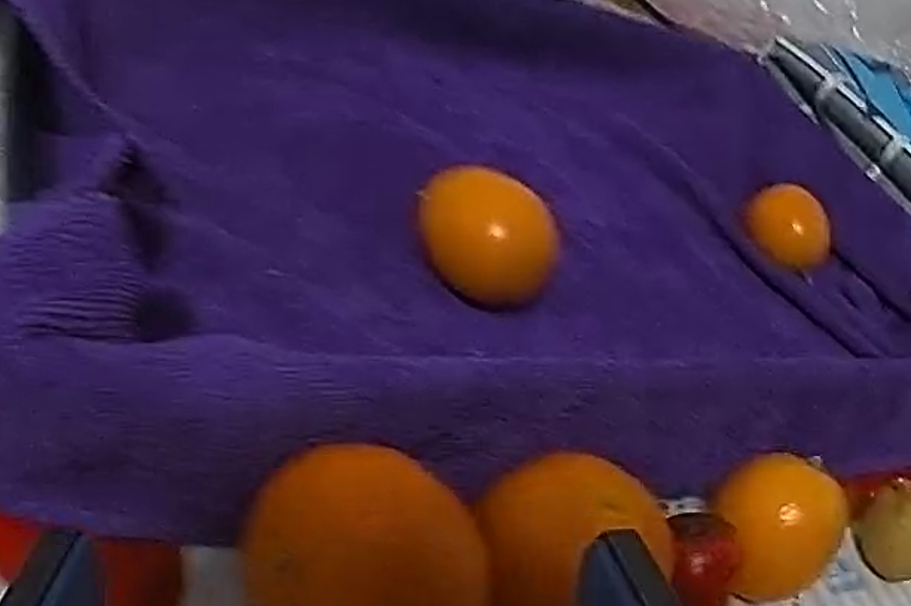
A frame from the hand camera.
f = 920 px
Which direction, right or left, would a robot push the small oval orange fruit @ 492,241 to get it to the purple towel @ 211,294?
Left.
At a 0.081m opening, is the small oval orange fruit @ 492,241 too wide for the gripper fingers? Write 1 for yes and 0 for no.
0
